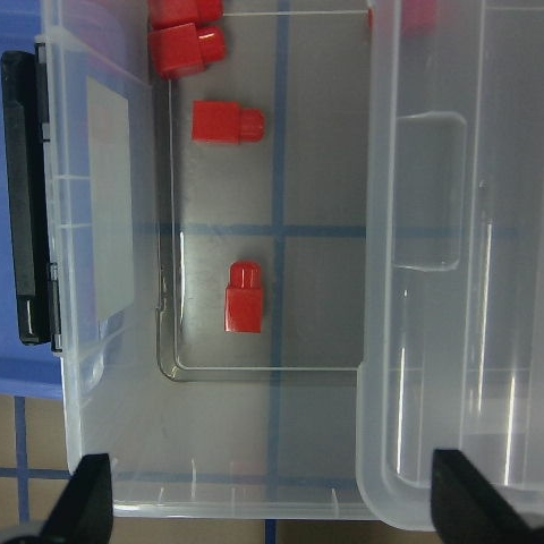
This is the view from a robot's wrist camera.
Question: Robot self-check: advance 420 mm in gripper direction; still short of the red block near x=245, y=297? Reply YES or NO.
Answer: NO

